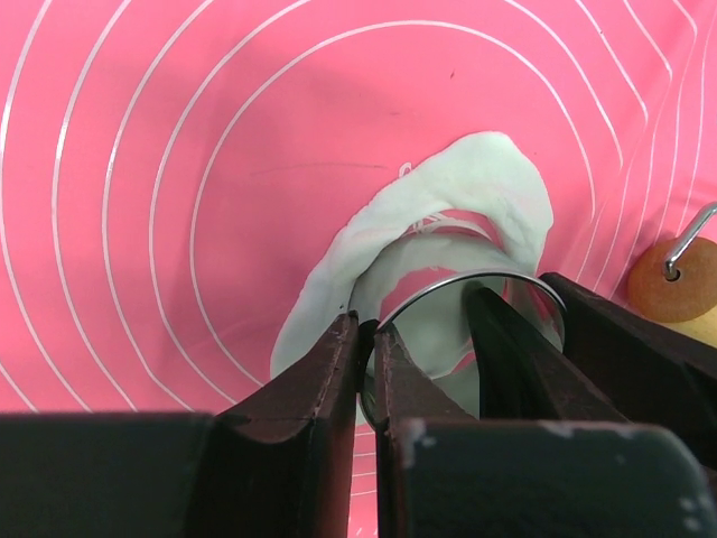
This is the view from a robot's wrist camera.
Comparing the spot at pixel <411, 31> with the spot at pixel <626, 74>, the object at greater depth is the spot at pixel <626, 74>.
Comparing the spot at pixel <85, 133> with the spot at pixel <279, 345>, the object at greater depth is the spot at pixel <279, 345>.
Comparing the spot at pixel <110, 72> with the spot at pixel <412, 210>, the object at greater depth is the spot at pixel <412, 210>.
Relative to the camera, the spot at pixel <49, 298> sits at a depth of 14.4 cm.
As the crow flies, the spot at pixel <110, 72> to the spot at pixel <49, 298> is 6.7 cm.
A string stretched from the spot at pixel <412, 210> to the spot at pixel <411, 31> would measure 5.4 cm.
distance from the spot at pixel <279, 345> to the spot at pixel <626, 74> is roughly 15.5 cm
